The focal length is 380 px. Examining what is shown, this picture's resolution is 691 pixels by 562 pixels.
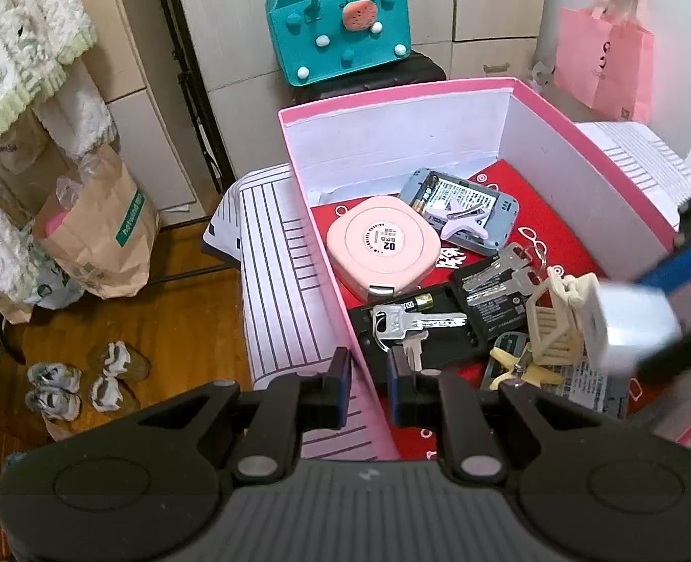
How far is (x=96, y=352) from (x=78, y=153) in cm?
59.2

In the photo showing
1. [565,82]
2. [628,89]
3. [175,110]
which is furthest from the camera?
[175,110]

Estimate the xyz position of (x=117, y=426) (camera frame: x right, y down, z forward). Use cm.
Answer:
(-4.8, 3.0, 6.5)

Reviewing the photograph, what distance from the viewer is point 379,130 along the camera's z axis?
291 millimetres

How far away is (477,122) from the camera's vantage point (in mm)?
306

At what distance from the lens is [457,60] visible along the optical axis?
3.267ft

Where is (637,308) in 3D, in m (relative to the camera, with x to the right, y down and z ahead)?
(0.122, 0.013, 0.126)

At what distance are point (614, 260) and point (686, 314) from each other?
0.244ft

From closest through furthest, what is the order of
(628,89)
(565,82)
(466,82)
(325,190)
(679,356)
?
(679,356) → (466,82) → (325,190) → (628,89) → (565,82)

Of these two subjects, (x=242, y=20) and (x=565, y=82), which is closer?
(x=242, y=20)

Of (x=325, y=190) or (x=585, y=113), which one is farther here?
(x=585, y=113)

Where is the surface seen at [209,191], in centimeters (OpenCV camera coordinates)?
(-49.6, -32.0, 130.2)

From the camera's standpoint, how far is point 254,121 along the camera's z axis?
973 mm

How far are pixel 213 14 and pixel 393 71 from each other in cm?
45.7

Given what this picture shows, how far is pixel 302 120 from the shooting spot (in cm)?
26.7

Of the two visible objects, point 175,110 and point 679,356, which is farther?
point 175,110

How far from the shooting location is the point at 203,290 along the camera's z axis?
1.137 metres

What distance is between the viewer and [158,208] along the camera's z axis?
1215 millimetres

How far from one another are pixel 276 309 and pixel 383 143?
0.526 ft

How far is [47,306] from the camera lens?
2.919 ft

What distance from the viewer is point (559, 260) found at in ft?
0.866

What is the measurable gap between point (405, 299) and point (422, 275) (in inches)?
0.92

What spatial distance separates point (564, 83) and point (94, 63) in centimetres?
133.5
